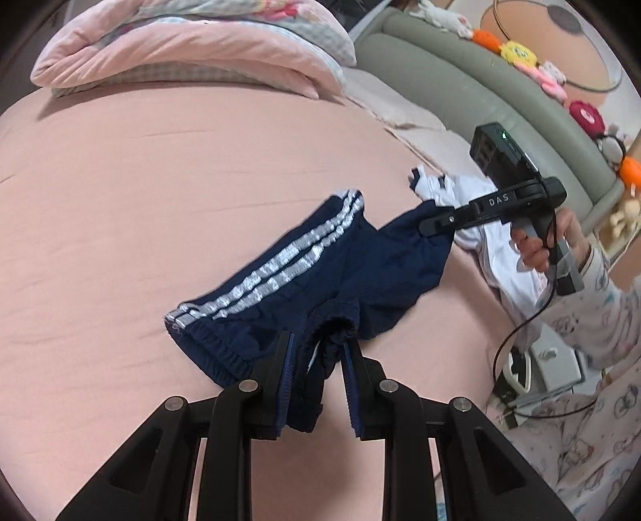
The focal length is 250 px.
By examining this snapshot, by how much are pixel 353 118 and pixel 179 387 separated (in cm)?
73.6

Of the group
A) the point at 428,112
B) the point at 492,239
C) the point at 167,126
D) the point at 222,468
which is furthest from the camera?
the point at 428,112

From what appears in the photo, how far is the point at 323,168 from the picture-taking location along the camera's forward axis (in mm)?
380

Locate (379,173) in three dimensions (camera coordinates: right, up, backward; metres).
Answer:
(0.127, 0.201, -0.450)

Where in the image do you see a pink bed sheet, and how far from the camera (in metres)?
(160, 200), 0.232 metres

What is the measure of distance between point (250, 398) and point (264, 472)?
0.421 ft

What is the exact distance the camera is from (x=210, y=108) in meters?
0.38

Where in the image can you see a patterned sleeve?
(601, 305)

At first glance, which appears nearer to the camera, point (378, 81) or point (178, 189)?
point (178, 189)

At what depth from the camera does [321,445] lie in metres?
0.16

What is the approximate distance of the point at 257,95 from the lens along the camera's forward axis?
489mm

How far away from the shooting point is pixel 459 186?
1.491ft

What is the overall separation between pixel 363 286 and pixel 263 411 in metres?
0.17

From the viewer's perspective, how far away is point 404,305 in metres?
0.24

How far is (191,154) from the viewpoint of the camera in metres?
0.29

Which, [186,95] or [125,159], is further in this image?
[186,95]

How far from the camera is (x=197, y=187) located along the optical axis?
0.26 metres

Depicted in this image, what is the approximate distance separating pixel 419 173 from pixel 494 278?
264mm

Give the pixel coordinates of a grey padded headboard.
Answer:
(501, 92)

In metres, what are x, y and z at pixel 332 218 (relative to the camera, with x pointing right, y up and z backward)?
(0.018, 0.062, -0.264)
